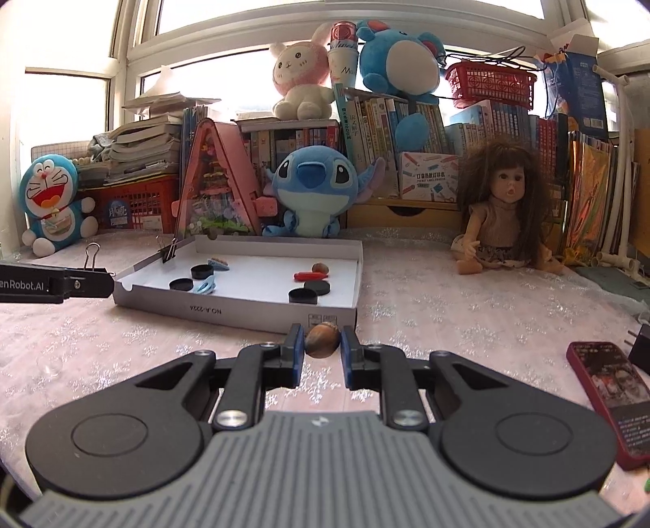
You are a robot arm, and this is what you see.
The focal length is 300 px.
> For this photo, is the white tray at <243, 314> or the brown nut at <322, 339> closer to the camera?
the brown nut
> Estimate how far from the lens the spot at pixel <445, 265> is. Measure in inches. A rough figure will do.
around 18 in
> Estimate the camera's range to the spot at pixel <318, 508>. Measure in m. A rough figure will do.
around 0.03 m
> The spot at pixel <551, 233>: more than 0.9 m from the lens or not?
nope
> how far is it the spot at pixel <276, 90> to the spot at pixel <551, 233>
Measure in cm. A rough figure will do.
around 74 cm
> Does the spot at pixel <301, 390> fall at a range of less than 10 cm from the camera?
nope
